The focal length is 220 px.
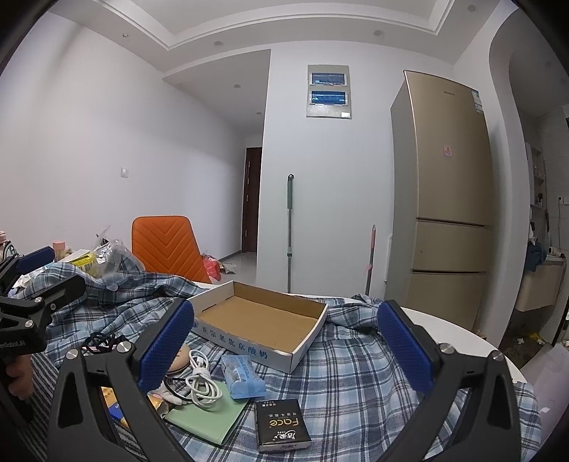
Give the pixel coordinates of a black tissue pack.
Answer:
(281,428)

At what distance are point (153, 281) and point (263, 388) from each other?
359mm

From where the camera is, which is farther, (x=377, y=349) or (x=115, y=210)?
(x=115, y=210)

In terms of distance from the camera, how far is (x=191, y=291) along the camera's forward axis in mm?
462

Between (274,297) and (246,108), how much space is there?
10.690 feet

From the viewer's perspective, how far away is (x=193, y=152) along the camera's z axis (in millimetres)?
2635

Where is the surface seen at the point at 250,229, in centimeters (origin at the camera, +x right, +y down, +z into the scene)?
(-69.1, -15.7, 446.0)

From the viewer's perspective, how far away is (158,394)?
0.164m

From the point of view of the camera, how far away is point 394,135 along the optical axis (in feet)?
4.019

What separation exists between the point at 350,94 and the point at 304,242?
3.853 ft

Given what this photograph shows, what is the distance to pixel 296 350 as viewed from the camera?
0.269 metres

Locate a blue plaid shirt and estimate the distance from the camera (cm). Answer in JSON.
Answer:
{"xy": [356, 370], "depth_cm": 27.1}

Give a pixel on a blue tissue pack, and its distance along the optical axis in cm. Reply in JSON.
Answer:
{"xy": [242, 377], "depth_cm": 21.4}

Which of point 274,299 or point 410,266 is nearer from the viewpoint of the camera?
point 274,299

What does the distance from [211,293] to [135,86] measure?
7.354 ft

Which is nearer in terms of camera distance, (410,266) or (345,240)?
(410,266)

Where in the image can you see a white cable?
(203, 384)

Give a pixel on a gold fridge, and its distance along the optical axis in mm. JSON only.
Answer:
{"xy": [445, 199], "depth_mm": 837}

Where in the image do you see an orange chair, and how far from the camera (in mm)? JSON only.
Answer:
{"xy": [164, 245], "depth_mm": 973}

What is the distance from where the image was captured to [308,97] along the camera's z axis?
4.586 feet

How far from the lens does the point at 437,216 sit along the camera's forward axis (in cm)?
86.0

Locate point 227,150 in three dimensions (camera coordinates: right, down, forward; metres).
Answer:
(-0.997, -1.534, 3.540)

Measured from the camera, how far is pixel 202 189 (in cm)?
296.8
